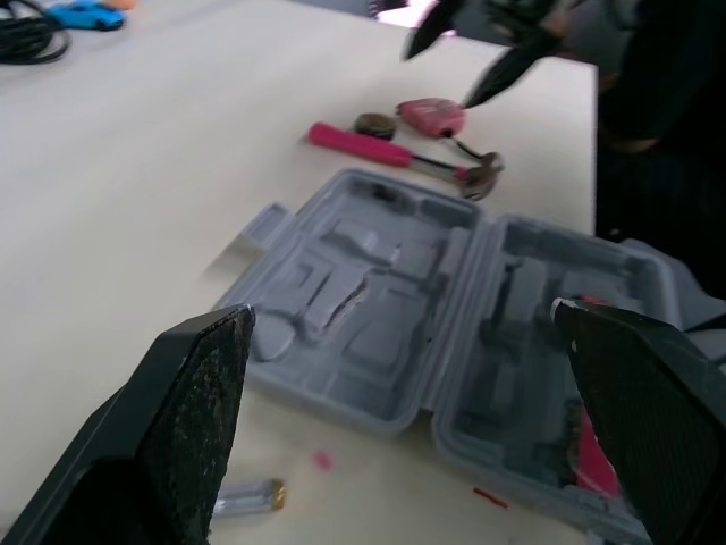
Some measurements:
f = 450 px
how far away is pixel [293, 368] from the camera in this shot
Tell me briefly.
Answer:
The z-distance from the camera to pixel [293, 368] is 9 in.
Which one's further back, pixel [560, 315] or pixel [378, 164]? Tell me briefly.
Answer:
Comparing pixel [378, 164] and pixel [560, 315], the more distant object is pixel [378, 164].
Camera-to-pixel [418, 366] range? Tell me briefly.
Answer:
The camera sees pixel [418, 366] at a depth of 9 in.
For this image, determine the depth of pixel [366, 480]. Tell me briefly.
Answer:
The z-distance from the camera to pixel [366, 480] is 8 in.
